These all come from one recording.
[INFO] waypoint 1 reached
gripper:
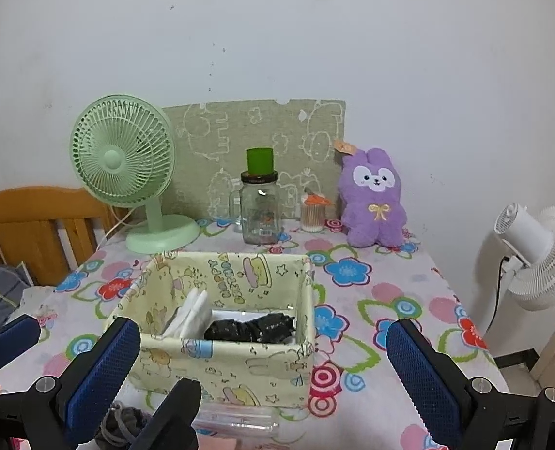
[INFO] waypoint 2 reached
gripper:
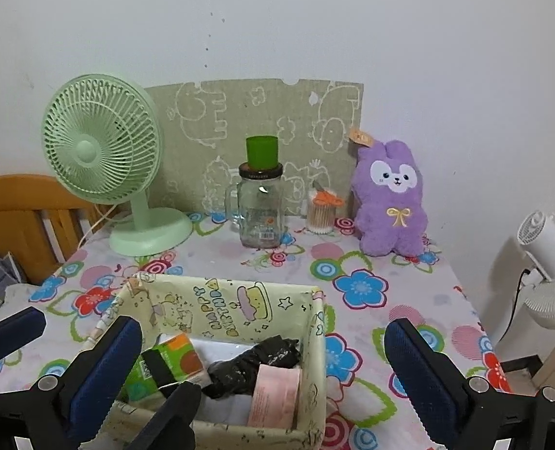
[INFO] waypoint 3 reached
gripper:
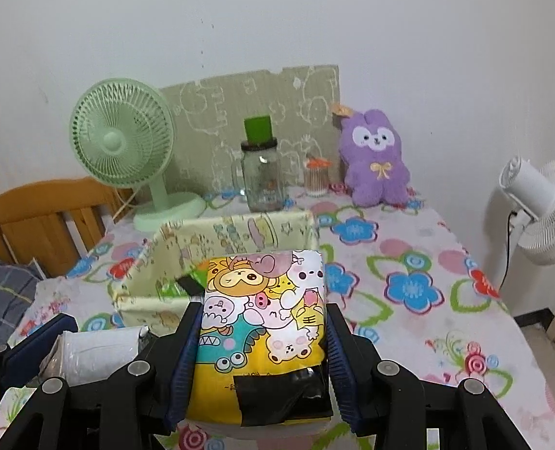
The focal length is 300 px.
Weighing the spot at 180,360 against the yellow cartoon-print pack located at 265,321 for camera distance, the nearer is the spot at 180,360.
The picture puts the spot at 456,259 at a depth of 40cm.
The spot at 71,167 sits 71cm from the camera.
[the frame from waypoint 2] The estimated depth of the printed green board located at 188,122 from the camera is 57cm.
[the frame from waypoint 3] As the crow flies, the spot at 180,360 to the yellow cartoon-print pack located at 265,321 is 4cm.
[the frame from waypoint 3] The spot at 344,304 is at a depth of 35cm.
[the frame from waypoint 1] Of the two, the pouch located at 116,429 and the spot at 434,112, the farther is the spot at 434,112.
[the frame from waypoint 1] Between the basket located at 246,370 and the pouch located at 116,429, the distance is 14cm.
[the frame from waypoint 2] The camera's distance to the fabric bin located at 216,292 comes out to 29cm.
